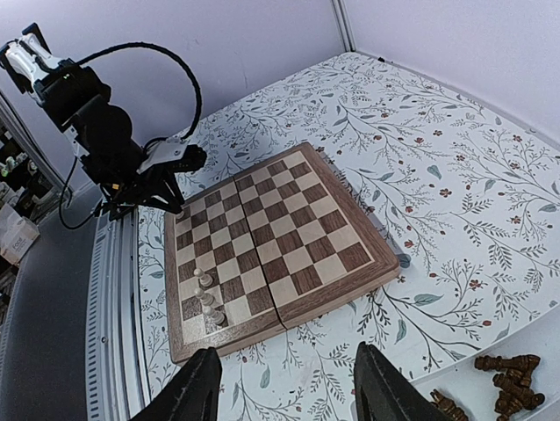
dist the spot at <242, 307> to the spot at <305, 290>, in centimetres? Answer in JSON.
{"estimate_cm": 7.6}

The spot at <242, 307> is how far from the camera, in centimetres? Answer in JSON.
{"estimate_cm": 33.1}

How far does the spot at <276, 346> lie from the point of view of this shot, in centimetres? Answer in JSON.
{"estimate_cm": 31.1}

